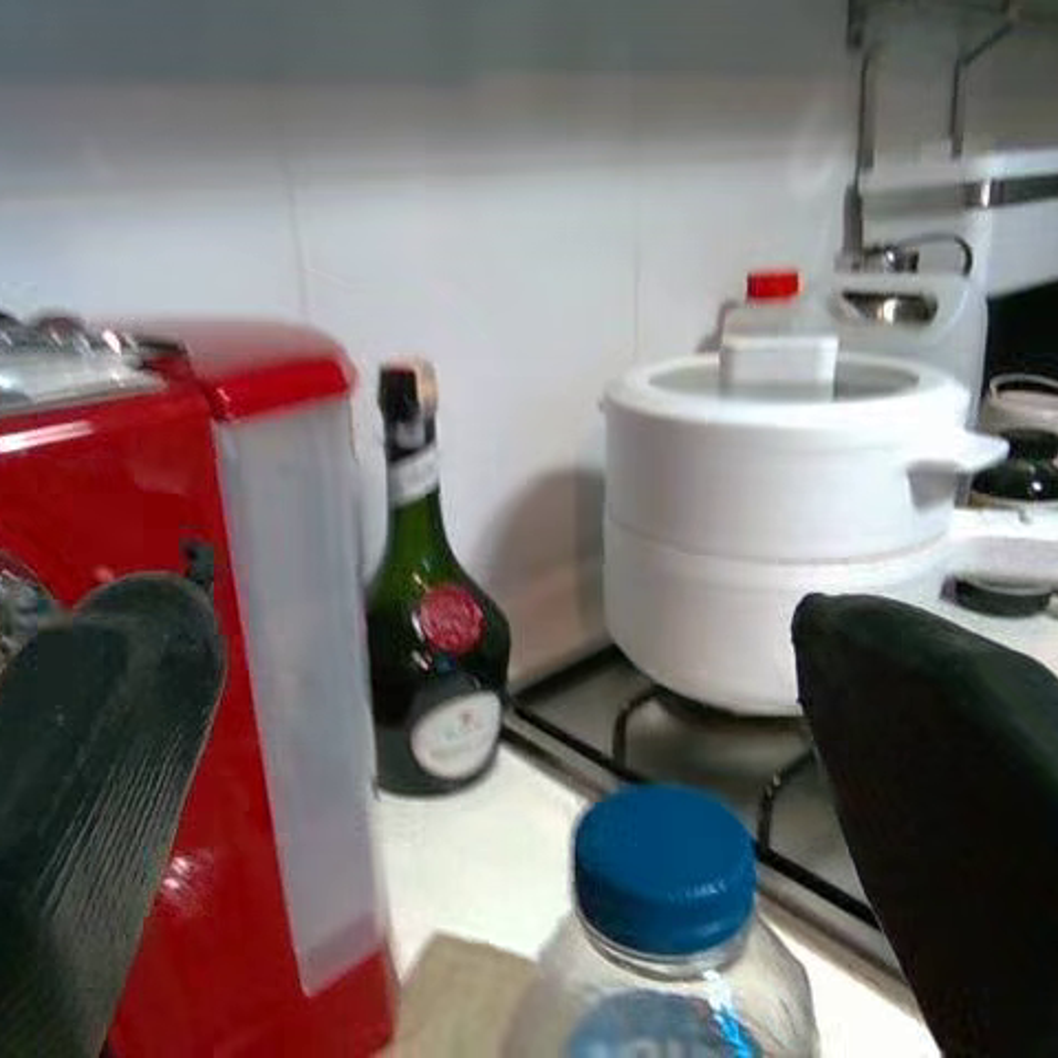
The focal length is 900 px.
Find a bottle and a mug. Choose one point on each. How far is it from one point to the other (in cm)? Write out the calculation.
Bottle: pixel (437, 633), depth ≈ 48.7 cm
Mug: pixel (1034, 402), depth ≈ 79.1 cm
Offset in the image plane ≈ 55.7 cm
Depth offset = 79.1 - 48.7 = 30.4 cm
Distance = sqrt(offset in the image plane^2 + depth offset^2) = sqrt(55.7^2 + 30.4^2) = 63.5 cm
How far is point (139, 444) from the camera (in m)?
0.23
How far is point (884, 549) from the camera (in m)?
0.45
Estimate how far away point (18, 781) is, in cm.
5.9
